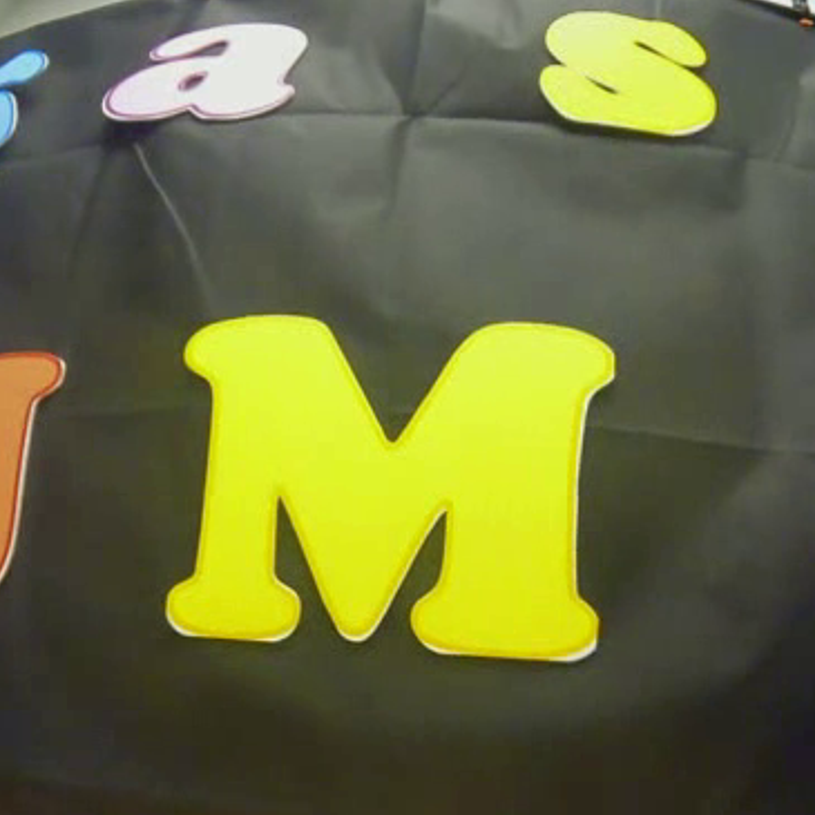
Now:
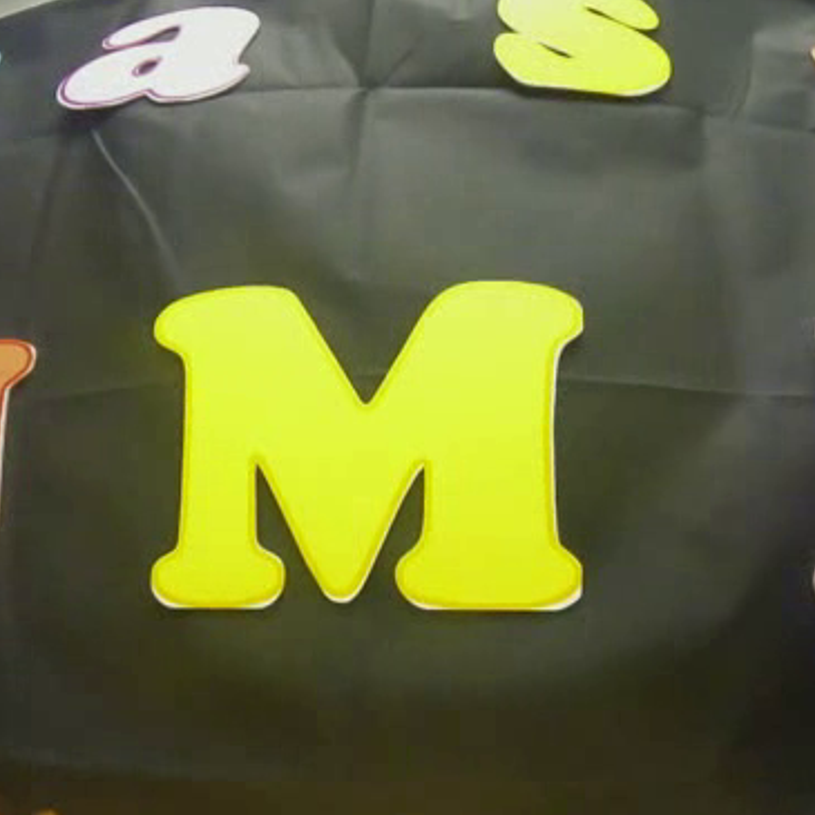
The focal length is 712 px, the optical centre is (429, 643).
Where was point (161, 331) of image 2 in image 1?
[192, 355]
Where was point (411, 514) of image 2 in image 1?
[431, 557]
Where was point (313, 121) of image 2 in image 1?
[355, 148]
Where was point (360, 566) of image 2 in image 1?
[377, 605]
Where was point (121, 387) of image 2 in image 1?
[148, 409]
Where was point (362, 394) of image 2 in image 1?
[389, 431]
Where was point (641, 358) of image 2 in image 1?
[671, 408]
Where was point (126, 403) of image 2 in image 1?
[152, 425]
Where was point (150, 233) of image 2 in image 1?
[186, 254]
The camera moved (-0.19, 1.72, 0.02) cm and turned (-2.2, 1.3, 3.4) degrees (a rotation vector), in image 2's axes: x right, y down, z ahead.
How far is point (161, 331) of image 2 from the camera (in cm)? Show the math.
Same point in image 1: (192, 355)
Lens distortion: too large to triangulate
Depth ≈ 54.7 cm
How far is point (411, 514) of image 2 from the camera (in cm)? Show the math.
Same point in image 1: (431, 557)
Lens distortion: too large to triangulate
Depth ≈ 57.9 cm
